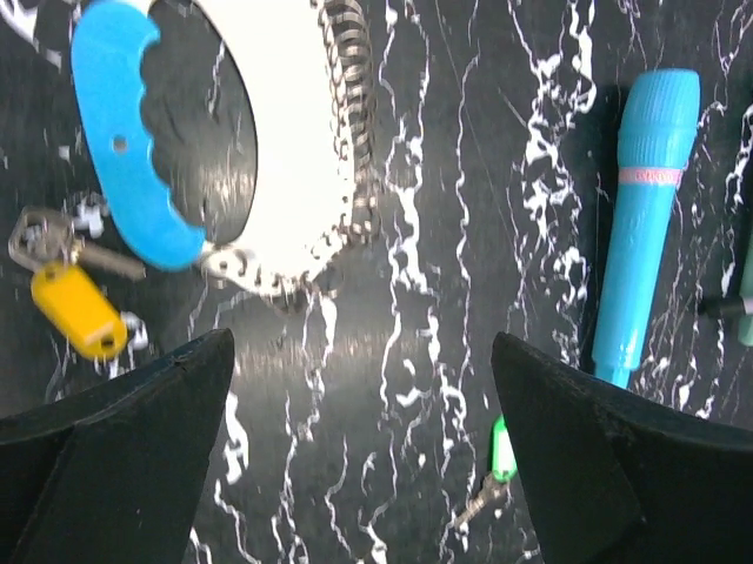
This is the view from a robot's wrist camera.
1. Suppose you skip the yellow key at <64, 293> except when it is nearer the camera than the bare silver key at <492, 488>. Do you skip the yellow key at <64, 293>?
no
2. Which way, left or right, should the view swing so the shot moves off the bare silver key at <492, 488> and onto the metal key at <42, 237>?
left
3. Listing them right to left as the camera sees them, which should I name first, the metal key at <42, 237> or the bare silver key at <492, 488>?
the bare silver key
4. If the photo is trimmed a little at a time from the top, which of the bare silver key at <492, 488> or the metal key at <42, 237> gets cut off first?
the metal key
